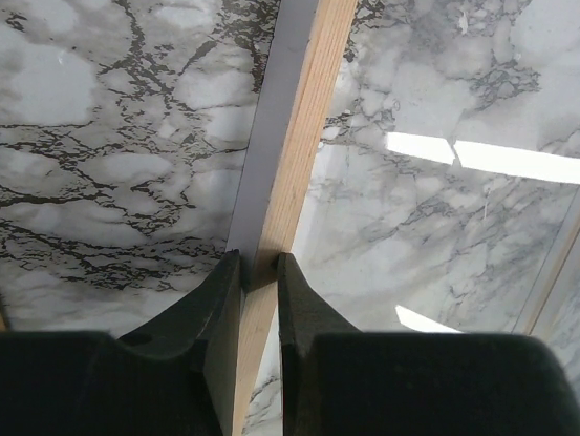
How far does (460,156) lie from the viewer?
0.23 m

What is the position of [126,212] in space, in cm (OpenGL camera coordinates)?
(-5.3, 0.2, -13.1)

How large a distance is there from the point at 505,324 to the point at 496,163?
179mm

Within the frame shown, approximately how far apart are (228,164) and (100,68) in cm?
5.1

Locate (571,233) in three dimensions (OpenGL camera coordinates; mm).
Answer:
(250, -14, -369)

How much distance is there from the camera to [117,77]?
11.4 centimetres

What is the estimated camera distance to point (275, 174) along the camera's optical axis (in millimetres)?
135

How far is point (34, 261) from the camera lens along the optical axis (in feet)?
0.39

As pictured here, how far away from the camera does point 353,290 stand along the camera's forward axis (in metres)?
0.22

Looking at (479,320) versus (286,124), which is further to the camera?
(479,320)

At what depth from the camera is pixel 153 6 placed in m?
0.11

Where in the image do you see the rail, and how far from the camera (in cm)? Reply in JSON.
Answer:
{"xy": [312, 89], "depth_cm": 13.1}

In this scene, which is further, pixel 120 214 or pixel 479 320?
pixel 479 320

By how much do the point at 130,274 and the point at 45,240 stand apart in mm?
30

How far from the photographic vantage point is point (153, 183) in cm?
13.2

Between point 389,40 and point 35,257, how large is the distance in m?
0.15

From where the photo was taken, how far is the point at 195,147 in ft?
0.45

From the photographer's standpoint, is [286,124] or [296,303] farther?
[286,124]
